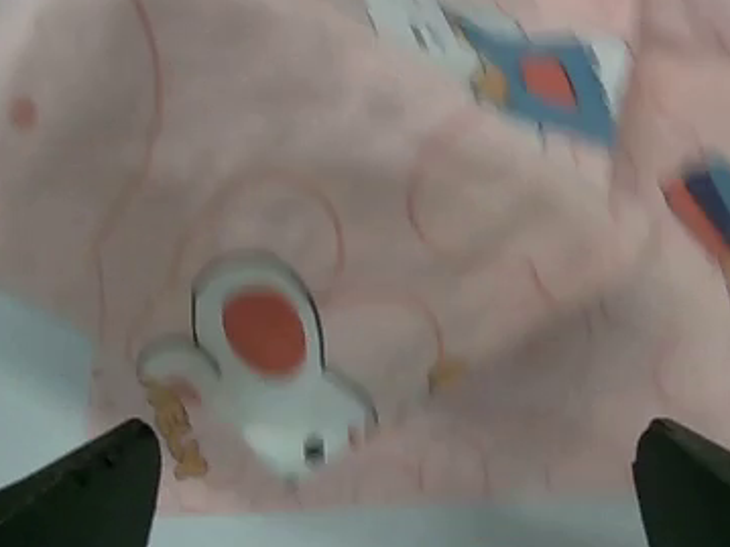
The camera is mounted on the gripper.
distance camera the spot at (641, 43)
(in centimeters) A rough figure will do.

Seen from the camera, the spot at (641, 43) lies at a depth of 28 cm.

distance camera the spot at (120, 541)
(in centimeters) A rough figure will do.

Seen from the camera, the spot at (120, 541) lies at a depth of 13 cm.

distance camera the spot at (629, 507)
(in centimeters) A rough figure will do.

Seen from the camera, the spot at (629, 507) lies at a depth of 27 cm.

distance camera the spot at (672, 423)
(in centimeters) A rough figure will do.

Seen from the camera, the spot at (672, 423) lies at a depth of 13 cm.

